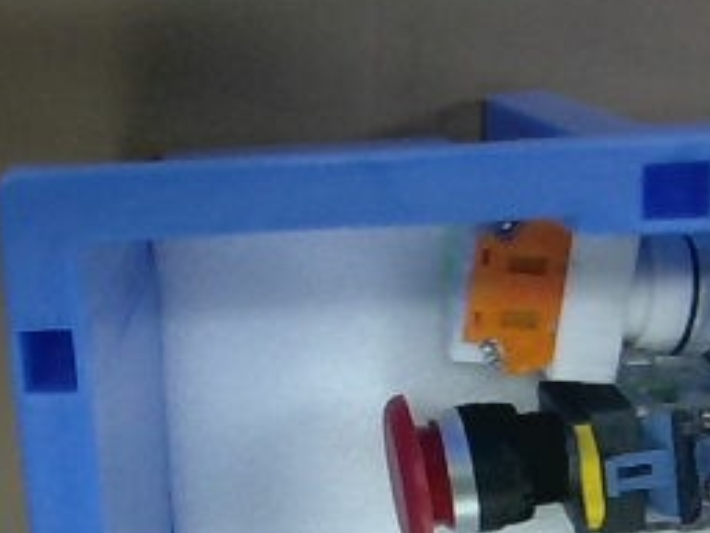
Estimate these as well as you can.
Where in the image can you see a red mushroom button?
[432, 476]

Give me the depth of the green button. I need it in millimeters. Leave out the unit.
not in view

